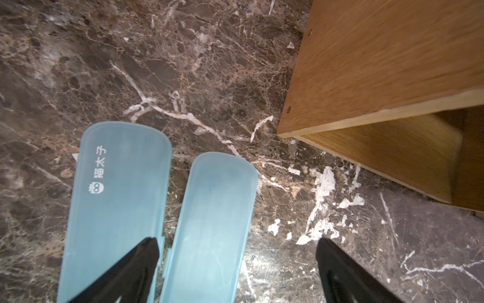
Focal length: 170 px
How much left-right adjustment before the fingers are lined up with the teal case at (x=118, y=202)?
About 11 centimetres to the left, I think.
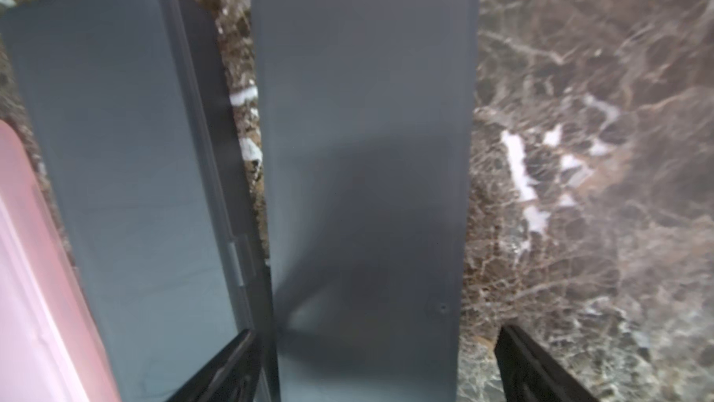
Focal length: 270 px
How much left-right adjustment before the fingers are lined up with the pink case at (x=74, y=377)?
About 15 centimetres to the left, I think.
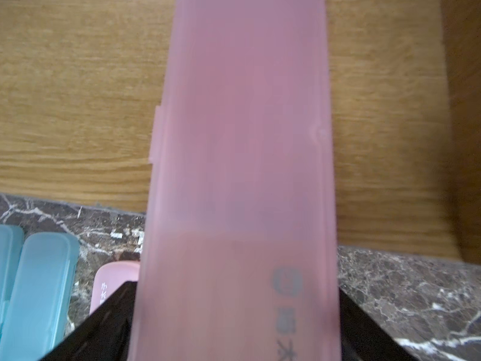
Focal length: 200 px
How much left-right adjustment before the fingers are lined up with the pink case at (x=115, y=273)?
About 14 centimetres to the left, I think.
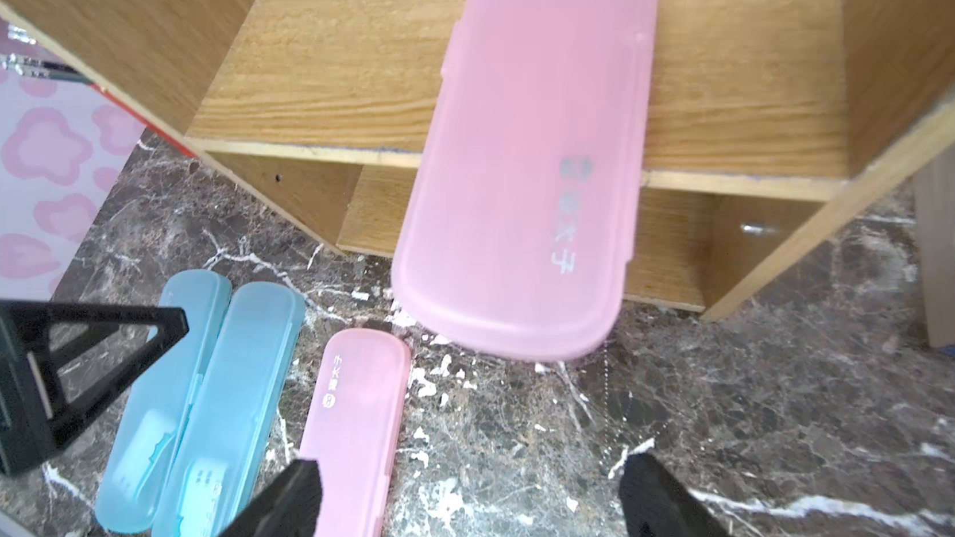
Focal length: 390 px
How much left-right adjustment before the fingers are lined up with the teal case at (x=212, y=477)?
About 21 centimetres to the left, I think.
